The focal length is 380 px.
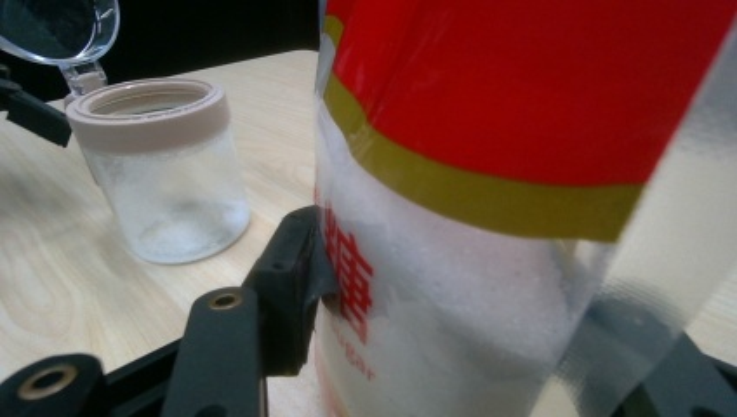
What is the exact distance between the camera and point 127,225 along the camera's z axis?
21.9 cm

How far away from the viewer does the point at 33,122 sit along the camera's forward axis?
0.277 m

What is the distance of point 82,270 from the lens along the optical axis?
22.9 centimetres

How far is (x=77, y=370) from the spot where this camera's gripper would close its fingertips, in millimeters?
79

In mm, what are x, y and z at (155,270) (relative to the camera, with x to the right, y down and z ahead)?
(-129, 38, 229)

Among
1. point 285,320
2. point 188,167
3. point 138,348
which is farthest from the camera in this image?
point 188,167

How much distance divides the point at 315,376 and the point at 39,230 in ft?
0.769

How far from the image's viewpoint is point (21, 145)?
0.377m

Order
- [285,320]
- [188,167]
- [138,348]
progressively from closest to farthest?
1. [285,320]
2. [138,348]
3. [188,167]

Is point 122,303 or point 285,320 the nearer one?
point 285,320

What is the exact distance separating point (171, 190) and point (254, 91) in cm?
35.8

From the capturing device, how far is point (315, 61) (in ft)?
2.178

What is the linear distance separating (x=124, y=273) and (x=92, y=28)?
0.490 ft

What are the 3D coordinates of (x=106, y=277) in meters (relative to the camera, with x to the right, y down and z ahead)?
(-0.156, 0.041, 0.223)

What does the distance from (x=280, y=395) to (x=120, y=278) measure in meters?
0.130

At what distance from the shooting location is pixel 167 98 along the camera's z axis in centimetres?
23.5

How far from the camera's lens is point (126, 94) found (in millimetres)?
225

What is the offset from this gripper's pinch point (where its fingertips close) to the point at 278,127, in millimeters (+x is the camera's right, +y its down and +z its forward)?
(-107, -96, 304)

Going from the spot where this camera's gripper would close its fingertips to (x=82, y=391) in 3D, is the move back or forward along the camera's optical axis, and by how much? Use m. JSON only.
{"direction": "back", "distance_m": 0.060}

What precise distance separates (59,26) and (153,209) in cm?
12.1

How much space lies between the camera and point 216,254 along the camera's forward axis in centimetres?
24.0

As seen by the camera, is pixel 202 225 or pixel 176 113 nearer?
pixel 176 113

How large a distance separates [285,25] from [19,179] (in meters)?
0.943

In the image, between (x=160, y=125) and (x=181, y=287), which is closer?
(x=160, y=125)

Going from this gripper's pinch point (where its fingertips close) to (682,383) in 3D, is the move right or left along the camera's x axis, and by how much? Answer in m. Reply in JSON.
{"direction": "right", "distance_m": 0.036}

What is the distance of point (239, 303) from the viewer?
71 millimetres

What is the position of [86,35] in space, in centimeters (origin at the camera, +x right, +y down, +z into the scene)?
(-16.9, -10.4, 22.4)
